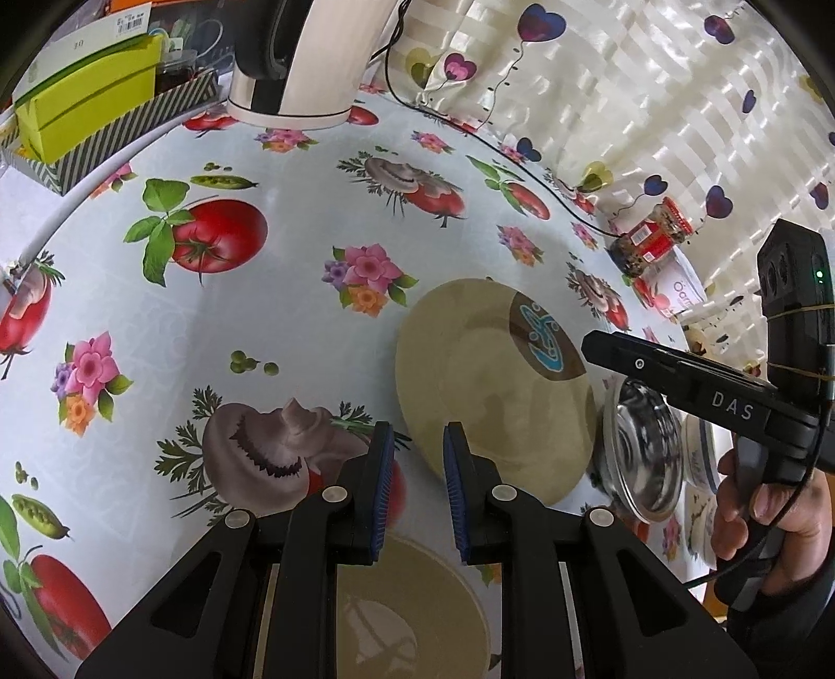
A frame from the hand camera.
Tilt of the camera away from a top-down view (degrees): 37
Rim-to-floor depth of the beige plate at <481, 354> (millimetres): 13
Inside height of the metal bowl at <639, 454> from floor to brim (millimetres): 39
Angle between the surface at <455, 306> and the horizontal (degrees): 16
